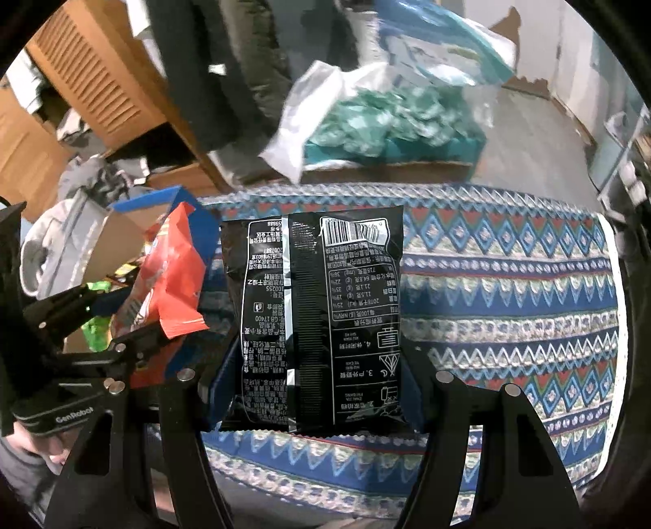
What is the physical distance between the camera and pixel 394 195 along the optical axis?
30.7cm

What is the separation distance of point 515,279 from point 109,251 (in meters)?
0.652

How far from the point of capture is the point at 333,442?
0.218 metres

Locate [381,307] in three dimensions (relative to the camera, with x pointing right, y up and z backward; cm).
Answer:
(2.6, -1.7, -9.5)

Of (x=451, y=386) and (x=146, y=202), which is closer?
(x=451, y=386)

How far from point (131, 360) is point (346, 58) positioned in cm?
66.6

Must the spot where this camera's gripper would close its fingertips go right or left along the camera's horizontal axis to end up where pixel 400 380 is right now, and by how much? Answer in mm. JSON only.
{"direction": "right", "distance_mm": 32}

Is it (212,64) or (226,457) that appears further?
(212,64)

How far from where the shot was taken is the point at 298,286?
100mm

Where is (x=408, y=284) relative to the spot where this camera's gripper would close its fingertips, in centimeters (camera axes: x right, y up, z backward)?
(10.8, 1.1, -15.1)

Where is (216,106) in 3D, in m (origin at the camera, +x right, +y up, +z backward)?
(-0.228, 0.362, -0.465)

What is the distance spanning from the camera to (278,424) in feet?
0.274

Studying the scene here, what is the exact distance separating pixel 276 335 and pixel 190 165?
35.41 inches

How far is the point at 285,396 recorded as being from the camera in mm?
87

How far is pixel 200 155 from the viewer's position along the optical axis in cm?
74.8

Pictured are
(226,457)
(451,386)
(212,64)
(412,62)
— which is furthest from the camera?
(212,64)

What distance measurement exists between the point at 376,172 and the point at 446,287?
0.887 feet

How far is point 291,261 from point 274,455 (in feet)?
0.801

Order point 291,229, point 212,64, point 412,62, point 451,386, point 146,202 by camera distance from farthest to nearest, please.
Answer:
1. point 212,64
2. point 146,202
3. point 412,62
4. point 291,229
5. point 451,386

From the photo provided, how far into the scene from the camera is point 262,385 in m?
0.088

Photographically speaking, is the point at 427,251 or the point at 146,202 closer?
the point at 427,251

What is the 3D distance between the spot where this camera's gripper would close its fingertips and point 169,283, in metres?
0.091

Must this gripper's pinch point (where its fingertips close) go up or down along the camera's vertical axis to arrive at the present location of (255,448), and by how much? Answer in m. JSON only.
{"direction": "down", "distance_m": 0.174}

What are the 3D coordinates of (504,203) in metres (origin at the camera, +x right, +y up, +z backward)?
(0.253, 0.080, -0.259)

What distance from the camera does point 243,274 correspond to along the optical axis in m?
0.105

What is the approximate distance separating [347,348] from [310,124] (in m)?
0.433

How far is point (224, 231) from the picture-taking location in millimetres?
114
